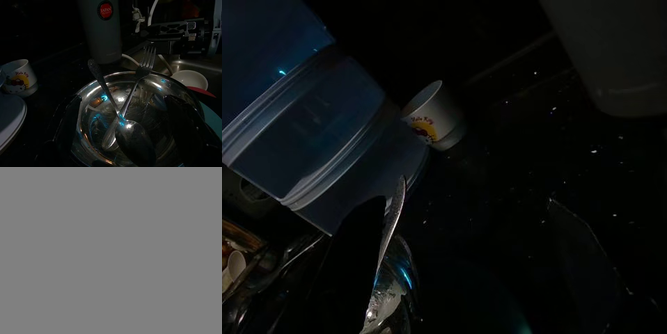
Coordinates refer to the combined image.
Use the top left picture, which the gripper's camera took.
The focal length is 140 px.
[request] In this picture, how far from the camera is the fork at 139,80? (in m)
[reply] 0.212 m
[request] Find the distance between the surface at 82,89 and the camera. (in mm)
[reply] 199 mm
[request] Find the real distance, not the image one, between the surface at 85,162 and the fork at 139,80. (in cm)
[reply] 13.2 cm
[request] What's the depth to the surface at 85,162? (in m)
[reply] 0.123 m
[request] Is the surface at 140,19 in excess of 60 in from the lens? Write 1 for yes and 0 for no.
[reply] 0
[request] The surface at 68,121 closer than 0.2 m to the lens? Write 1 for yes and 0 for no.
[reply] 1
